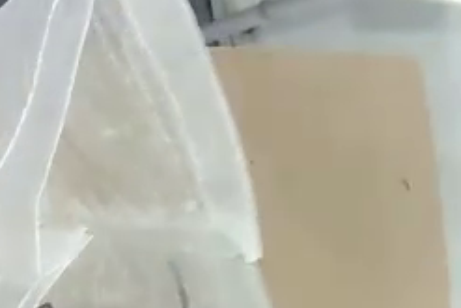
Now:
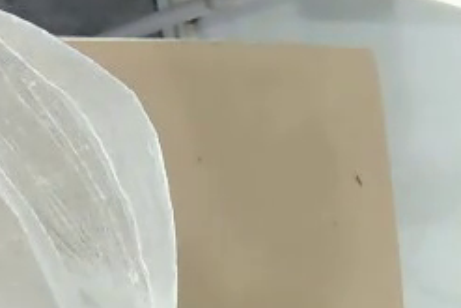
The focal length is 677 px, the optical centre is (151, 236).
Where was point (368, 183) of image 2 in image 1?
[416, 187]
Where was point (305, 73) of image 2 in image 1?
[354, 80]
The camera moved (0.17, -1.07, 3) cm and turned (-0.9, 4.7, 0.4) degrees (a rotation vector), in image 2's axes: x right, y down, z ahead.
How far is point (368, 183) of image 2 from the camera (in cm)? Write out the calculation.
In image 1: (416, 187)
Lens distortion: too large to triangulate
Depth by eye: about 68.6 cm
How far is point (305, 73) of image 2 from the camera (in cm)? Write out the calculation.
In image 1: (354, 80)
Lens distortion: too large to triangulate
Depth by eye: about 61.2 cm
